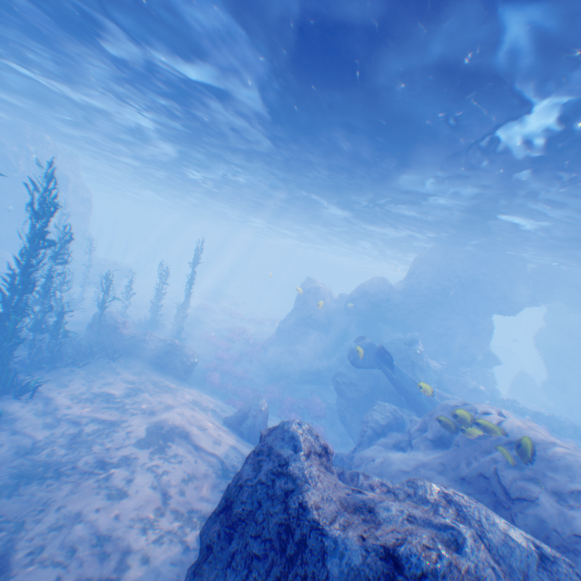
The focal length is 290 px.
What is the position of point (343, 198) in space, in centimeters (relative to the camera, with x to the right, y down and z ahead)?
(364, -631, 1991)

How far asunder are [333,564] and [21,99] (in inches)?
1043

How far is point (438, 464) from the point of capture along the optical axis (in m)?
8.41

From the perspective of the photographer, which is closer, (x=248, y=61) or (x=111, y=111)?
(x=248, y=61)

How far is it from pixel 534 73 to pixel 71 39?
14.5 meters

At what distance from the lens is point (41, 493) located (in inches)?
254

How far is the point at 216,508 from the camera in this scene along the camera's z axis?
516 centimetres

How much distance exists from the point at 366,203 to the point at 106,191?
5040 cm

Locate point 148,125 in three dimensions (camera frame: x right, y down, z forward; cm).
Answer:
(-799, -927, 1634)

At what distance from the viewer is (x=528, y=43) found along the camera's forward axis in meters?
6.18

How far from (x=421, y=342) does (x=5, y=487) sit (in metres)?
25.1

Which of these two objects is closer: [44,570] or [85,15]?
[44,570]

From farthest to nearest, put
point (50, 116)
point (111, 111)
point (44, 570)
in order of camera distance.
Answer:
point (50, 116) > point (111, 111) > point (44, 570)

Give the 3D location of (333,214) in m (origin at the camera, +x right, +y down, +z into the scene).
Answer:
(3.72, -6.54, 25.06)

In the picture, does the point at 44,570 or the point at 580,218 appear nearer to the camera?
the point at 44,570

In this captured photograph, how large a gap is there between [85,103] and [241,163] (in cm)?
862

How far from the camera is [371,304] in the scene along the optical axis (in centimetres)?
2397

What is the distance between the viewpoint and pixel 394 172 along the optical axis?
1389 centimetres

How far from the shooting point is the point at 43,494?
642cm

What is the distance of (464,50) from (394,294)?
1890cm

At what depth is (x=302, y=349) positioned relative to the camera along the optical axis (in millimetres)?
23297

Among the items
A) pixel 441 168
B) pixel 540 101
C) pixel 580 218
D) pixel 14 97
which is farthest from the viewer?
pixel 14 97

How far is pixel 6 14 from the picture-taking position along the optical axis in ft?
32.4
